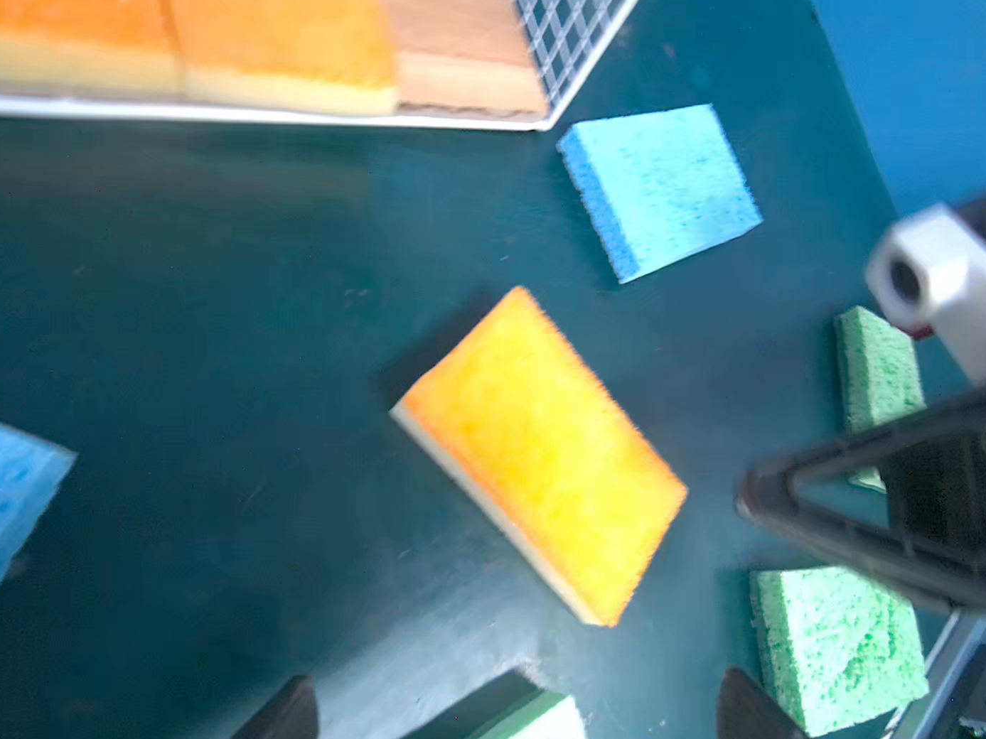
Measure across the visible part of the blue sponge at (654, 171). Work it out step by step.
Actual size ≈ 7.8 cm
Edge pixels: (630, 116), (691, 254)
Size in pixels = sqrt((691 - 630)^2 + (254 - 116)^2) = 151 px
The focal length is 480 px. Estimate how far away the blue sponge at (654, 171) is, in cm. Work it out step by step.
Depth = focal length * actual size / size in pixels = 480 * 7.8 / 151 = 24.8 cm
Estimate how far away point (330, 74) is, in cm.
16.2
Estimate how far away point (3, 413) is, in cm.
13.1
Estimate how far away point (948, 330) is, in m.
0.184
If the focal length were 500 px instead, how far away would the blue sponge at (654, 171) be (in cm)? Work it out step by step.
Depth = focal length * actual size / size in pixels = 500 * 7.8 / 151 = 25.8 cm
